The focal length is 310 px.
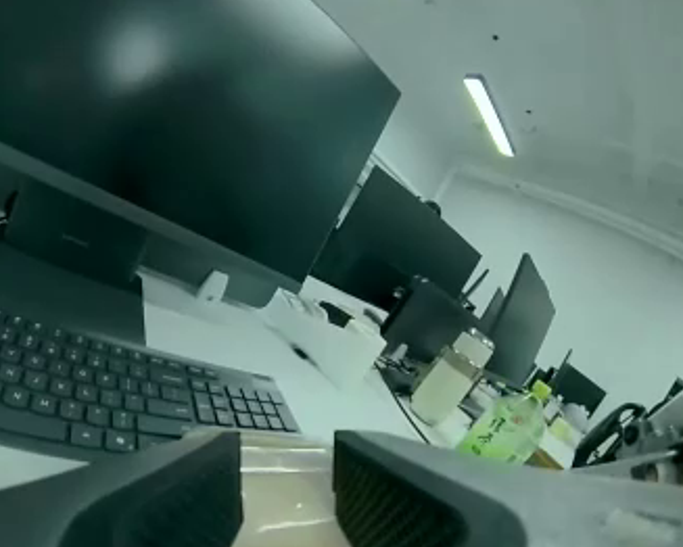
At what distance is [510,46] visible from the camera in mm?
2330

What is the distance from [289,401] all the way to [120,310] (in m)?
0.236

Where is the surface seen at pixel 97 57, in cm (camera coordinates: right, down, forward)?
(-20.2, -19.2, 18.9)

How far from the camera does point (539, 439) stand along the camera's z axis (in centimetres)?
45.3

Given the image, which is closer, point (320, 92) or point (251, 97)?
point (251, 97)

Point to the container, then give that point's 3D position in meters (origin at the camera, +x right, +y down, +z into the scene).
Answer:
[283, 543], at (-0.034, 0.192, 0.180)

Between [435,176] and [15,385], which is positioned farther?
[435,176]

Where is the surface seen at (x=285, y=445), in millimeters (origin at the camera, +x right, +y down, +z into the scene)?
(-41, 138, 230)

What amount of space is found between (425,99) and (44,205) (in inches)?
158.14

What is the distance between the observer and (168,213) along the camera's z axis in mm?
275

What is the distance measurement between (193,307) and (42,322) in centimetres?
25.3

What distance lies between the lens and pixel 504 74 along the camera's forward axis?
2.658 meters

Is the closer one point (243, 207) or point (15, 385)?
point (15, 385)

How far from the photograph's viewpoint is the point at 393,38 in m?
2.784

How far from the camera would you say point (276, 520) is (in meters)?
0.197

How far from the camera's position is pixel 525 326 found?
87.0cm

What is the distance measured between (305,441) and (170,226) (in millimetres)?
240

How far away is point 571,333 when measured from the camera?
113.89 inches
